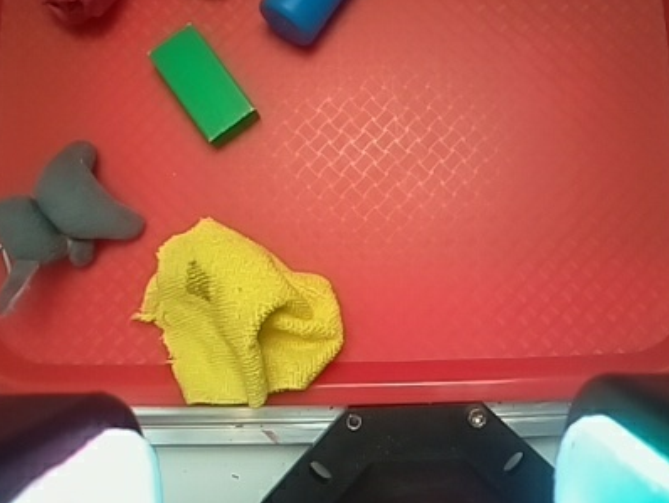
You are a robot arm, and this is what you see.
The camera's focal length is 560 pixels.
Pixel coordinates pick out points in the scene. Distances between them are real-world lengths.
From point (293, 253) to point (229, 0) it is 15.7 cm.
From the look of it, point (94, 370) is 31.3 cm from the camera.
The distance from point (73, 56) to point (140, 342) is 17.7 cm.
Relative to the camera, point (219, 254) sits at a depth of 26.6 cm.
The picture puts point (301, 138) at a depth of 31.7 cm.
